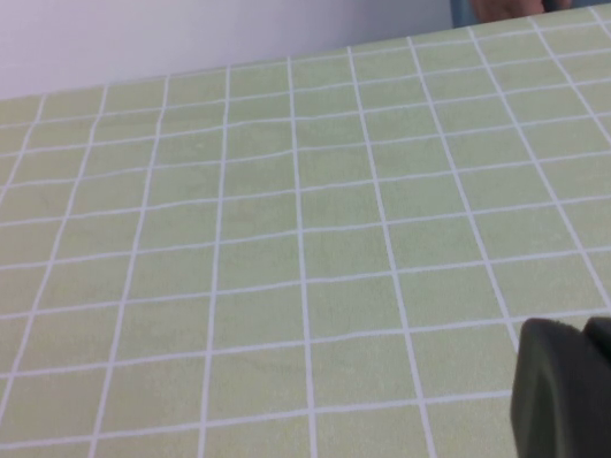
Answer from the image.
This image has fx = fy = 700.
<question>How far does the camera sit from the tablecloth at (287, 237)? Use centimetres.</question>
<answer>41.2 cm.</answer>
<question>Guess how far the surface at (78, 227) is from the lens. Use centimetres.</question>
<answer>44.6 cm.</answer>
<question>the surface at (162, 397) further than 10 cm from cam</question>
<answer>Yes.</answer>
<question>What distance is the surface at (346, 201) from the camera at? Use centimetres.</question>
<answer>43.0 cm.</answer>
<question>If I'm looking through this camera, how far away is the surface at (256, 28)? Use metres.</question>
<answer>0.713 m.</answer>
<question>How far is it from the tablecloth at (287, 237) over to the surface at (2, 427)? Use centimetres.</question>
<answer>17.8 cm.</answer>
